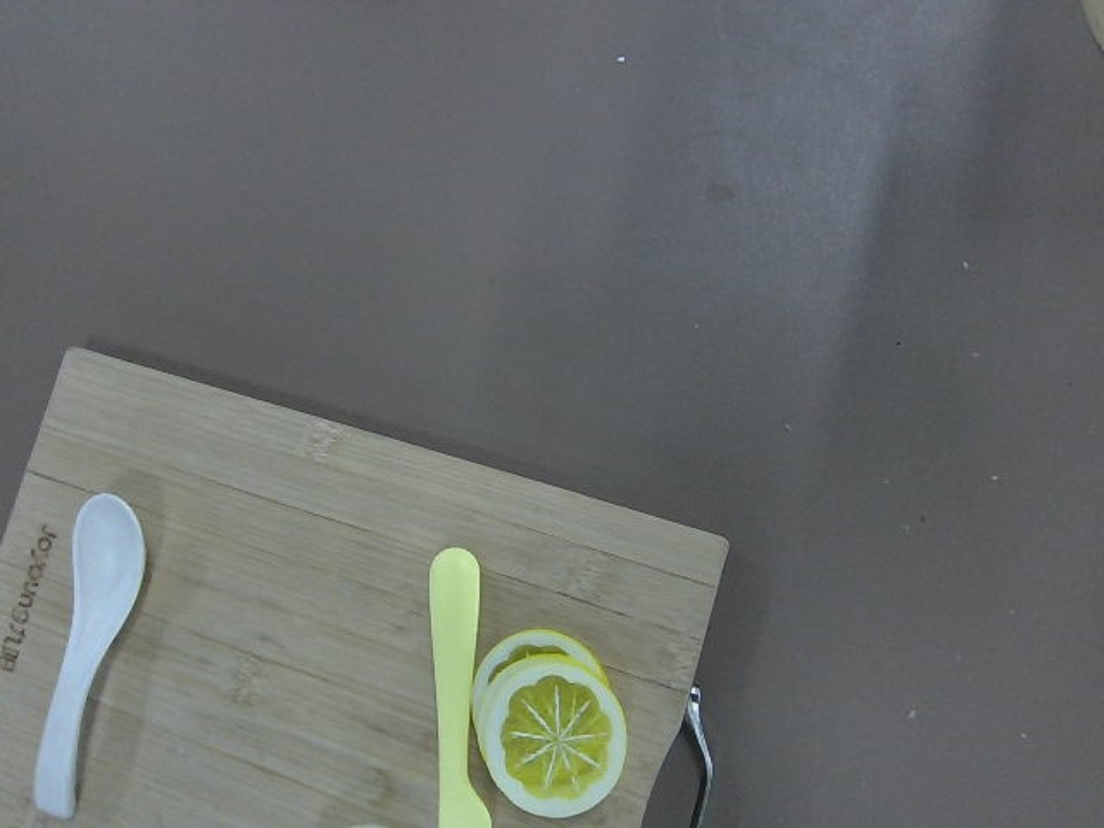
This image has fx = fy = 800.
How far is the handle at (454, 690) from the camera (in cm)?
32.4
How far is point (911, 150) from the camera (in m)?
0.355
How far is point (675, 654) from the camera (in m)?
0.327
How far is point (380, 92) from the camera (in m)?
0.399
